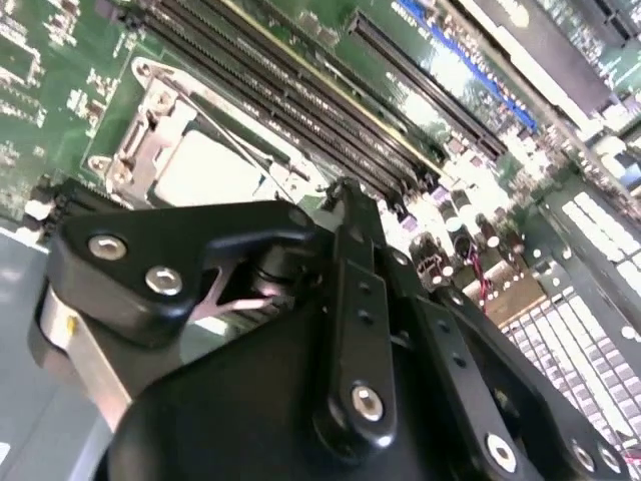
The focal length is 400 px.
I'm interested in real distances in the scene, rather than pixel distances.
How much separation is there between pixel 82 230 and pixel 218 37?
114 millimetres

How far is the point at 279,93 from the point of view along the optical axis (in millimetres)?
171

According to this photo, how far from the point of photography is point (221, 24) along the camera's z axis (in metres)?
0.155

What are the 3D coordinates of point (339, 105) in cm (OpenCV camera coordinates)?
(0.9, -5.8, 17.5)

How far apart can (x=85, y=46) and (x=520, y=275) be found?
23.6 centimetres

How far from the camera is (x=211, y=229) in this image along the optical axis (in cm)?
9.5

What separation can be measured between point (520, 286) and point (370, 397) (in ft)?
0.583

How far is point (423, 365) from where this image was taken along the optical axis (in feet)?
0.281

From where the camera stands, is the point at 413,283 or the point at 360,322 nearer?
the point at 360,322

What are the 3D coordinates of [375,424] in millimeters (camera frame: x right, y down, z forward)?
(9, 30, 62)

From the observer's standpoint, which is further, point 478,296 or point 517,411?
point 478,296

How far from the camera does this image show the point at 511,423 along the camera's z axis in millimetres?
93

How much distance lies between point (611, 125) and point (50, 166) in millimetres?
271

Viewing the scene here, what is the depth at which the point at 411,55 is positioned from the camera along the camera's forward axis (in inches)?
6.46

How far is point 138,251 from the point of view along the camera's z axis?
0.258ft

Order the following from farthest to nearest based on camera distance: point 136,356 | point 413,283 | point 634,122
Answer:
point 634,122 → point 413,283 → point 136,356

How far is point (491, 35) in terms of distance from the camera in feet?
0.322

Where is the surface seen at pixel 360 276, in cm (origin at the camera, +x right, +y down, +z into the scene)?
(1.0, 1.0, 9.9)

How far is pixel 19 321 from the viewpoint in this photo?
7.41 inches

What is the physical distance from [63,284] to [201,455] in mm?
42

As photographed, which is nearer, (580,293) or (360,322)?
(360,322)

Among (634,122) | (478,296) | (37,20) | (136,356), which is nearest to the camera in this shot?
(136,356)

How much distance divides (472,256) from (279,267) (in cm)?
13.1
